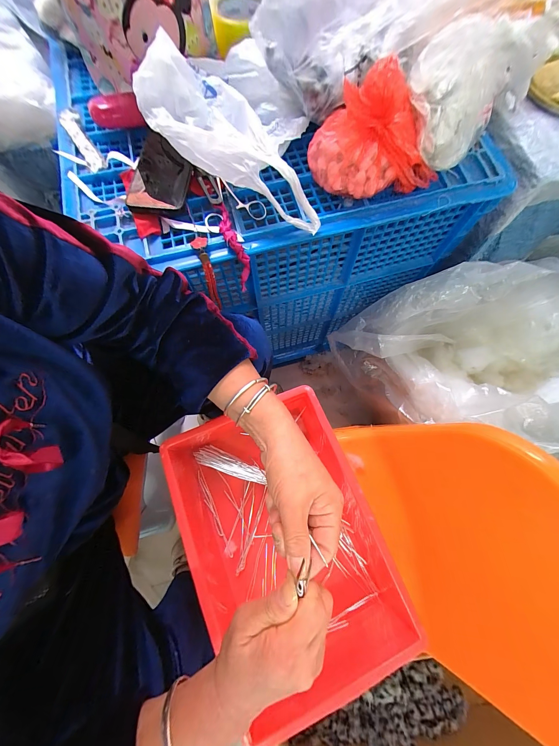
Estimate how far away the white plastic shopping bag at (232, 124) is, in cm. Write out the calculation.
Edge pixels: (137, 104), (318, 217)
Actual size: about 28.7 cm
Size in the image = sqrt((318 - 137)^2 + (217 - 104)^2) = 213 px
Focal length: about 270 px
Depth = focal length * actual size / size in the image = 270 * 28.7 / 213 = 36.4 cm
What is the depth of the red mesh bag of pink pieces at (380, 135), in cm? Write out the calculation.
Edge pixels: (386, 56), (426, 188)
Actual size: about 17.7 cm
Size in the image = sqrt((426 - 386)^2 + (188 - 56)^2) = 138 px
Depth = focal length * actual size / size in the image = 270 * 17.7 / 138 = 34.6 cm
